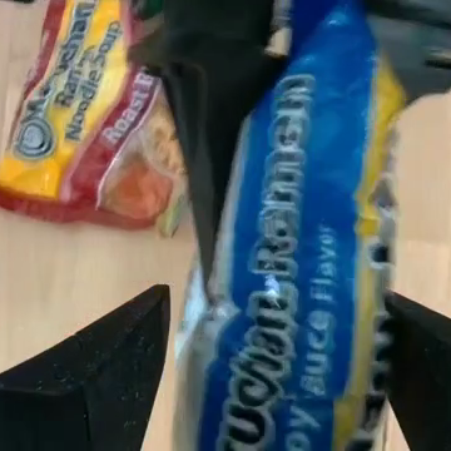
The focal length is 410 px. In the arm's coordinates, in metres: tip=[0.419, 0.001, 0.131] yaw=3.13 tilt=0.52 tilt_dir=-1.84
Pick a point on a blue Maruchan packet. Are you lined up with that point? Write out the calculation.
Blue Maruchan packet: at (283, 368)
Going straight down, the gripper lands at: (265, 300)
Offset right in the image ≈ -0.003 m
Offset up in the image ≈ -0.013 m
Image right, in the arm's axes = (cos(yaw), sin(yaw)) = (cos(3.13), sin(3.13)) = (-1.000, 0.012)
Image up, in the arm's axes = (-sin(yaw), cos(yaw)) = (-0.012, -1.000)
Move = offset right × image right + offset up × image up = -0.003 × (-1.000, 0.012) + (-0.013) × (-0.012, -1.000) = (0.003, 0.013) m
Target = tip + move = (0.419, 0.001) + (0.003, 0.013) = (0.422, 0.014) m
Length of the move = √(0.003² + 0.013²) = 0.013 m
Lined up (within 0.02 m)? 0.013 < 0.02, so yes
